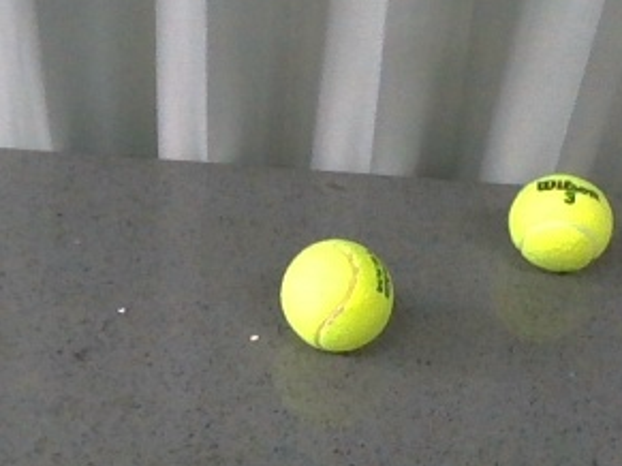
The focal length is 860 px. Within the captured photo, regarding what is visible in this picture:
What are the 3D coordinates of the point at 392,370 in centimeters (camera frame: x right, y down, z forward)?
(4.7, 8.2, 51.9)

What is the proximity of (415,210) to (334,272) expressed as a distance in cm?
20.8

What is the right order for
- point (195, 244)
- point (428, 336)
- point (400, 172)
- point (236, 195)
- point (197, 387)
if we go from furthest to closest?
point (400, 172), point (236, 195), point (195, 244), point (428, 336), point (197, 387)

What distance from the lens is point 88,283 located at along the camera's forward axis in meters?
0.558

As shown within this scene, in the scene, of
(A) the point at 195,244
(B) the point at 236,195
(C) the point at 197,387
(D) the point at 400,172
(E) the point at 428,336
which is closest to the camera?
(C) the point at 197,387

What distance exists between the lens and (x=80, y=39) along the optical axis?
0.674 metres

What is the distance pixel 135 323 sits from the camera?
529mm

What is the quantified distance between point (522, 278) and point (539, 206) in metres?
0.053

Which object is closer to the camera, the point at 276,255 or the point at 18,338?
the point at 18,338

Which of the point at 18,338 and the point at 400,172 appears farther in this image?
the point at 400,172

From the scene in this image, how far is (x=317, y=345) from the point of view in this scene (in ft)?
1.678

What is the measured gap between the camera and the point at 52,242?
596 mm

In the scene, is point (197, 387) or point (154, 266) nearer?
point (197, 387)

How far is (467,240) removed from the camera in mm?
658

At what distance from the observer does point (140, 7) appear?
0.659 metres

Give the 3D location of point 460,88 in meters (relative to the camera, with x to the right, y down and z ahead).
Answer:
(0.121, -0.118, 0.709)

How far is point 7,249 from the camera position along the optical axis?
0.582 m

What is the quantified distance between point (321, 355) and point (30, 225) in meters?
0.243

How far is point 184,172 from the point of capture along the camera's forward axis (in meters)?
0.702

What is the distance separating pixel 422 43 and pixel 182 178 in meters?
0.218

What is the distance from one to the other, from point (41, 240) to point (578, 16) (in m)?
0.427

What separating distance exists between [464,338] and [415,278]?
67 mm

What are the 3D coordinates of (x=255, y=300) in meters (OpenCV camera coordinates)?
(-0.038, 0.044, 0.564)
